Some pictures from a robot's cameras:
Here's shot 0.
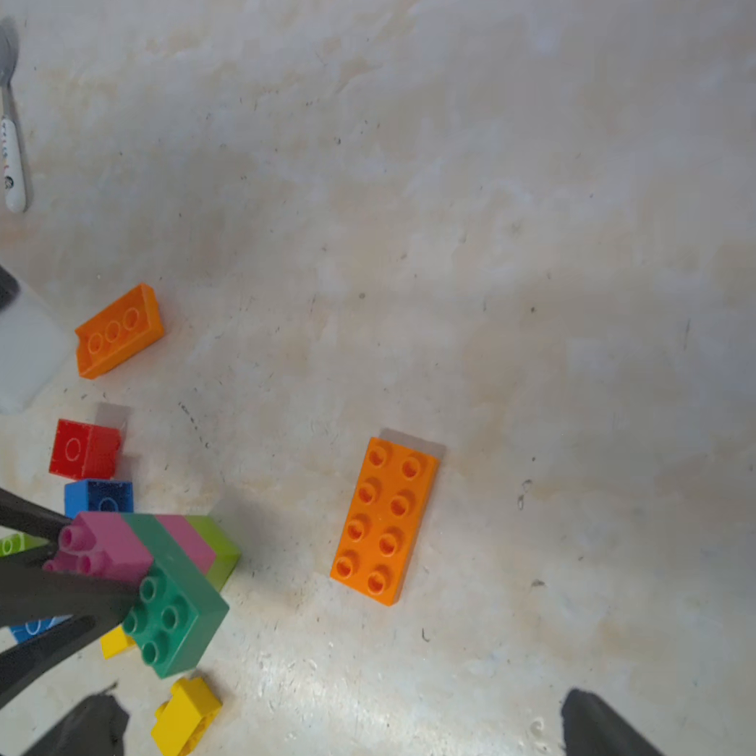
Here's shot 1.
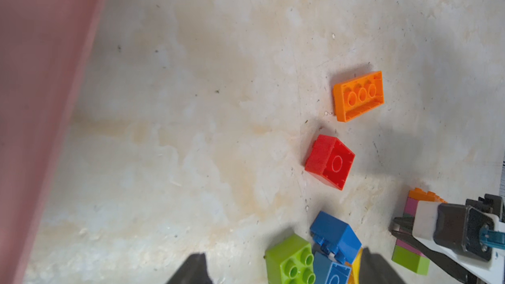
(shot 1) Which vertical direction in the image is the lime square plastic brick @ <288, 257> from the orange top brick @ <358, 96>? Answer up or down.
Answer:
down
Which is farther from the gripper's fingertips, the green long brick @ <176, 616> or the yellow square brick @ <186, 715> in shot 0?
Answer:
yellow square brick
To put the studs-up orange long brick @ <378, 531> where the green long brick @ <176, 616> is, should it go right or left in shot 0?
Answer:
left
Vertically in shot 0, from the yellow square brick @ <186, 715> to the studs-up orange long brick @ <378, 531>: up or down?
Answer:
up
